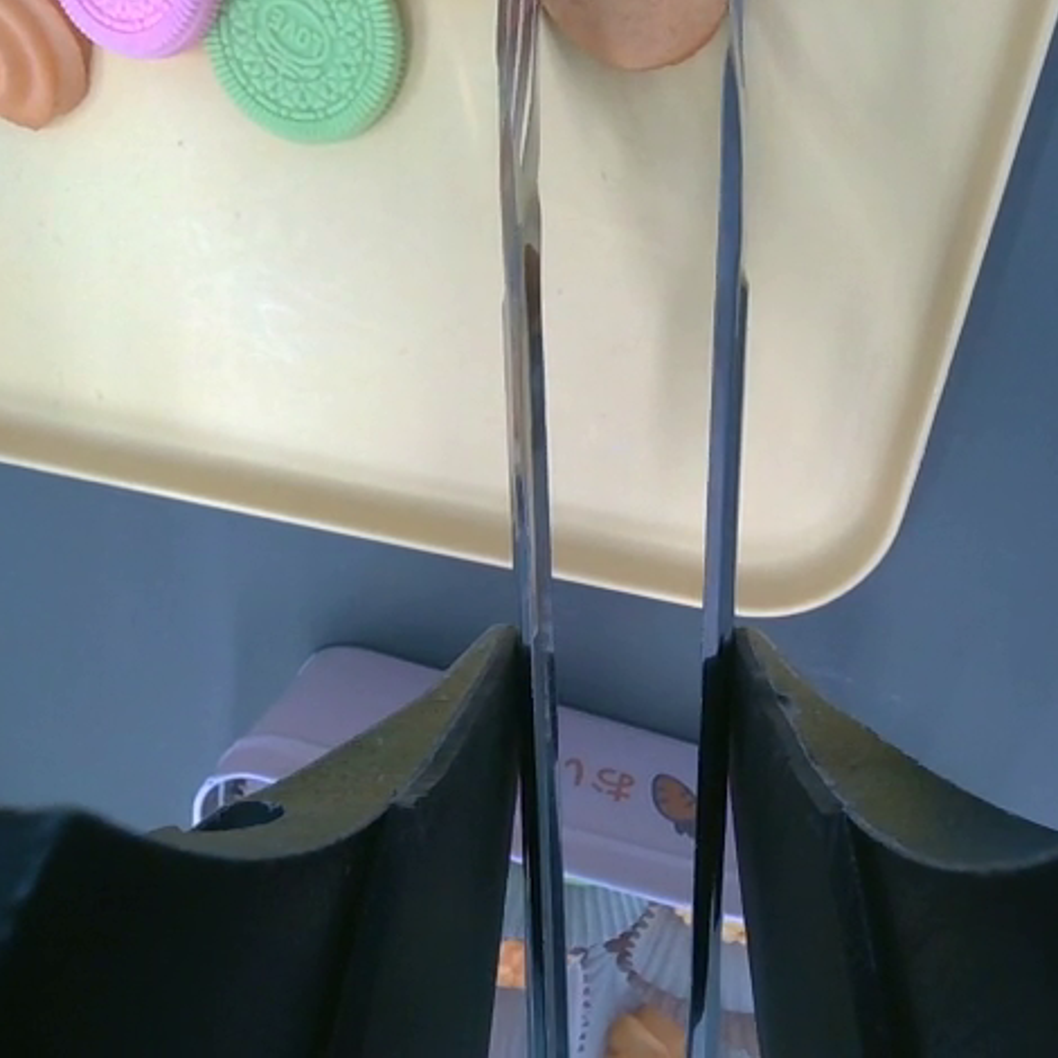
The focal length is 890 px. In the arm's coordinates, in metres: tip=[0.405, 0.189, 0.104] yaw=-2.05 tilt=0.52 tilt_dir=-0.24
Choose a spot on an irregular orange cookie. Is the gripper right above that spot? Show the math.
Irregular orange cookie: pixel (635, 23)
Going straight down, the gripper lands at: (674, 486)
Gap right in the image ~ -0.009 m
Gap up in the image ~ 0.104 m
Image right, in the arm's axes = (cos(yaw), sin(yaw)) = (cos(-2.05), sin(-2.05)) = (-0.461, -0.887)
Image up, in the arm's axes = (-sin(yaw), cos(yaw)) = (0.887, -0.461)
Move = gap right * image right + gap up * image up = -0.009 * (-0.461, -0.887) + 0.104 * (0.887, -0.461) = (0.096, -0.040) m
Target = tip + move = (0.405, 0.189) + (0.096, -0.040) = (0.501, 0.149) m
Distance to move = sqrt(0.096**2 + (-0.040)**2) = 0.104 m
Lined up (within 0.02 m)? 0.104 >= 0.02, so no
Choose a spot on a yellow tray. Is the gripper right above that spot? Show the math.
Yellow tray: pixel (205, 309)
Going straight down, the gripper lands at: (674, 486)
Gap right in the image ~ -0.121 m
Gap up in the image ~ 0.042 m
Image right, in the arm's axes = (cos(yaw), sin(yaw)) = (cos(-2.05), sin(-2.05)) = (-0.461, -0.887)
Image up, in the arm's axes = (-sin(yaw), cos(yaw)) = (0.887, -0.461)
Move = gap right * image right + gap up * image up = -0.121 * (-0.461, -0.887) + 0.042 * (0.887, -0.461) = (0.093, 0.088) m
Target = tip + move = (0.405, 0.189) + (0.093, 0.088) = (0.498, 0.277) m
Distance to move = sqrt(0.093**2 + 0.088**2) = 0.128 m
Lined up (within 0.02 m)? 0.128 >= 0.02, so no
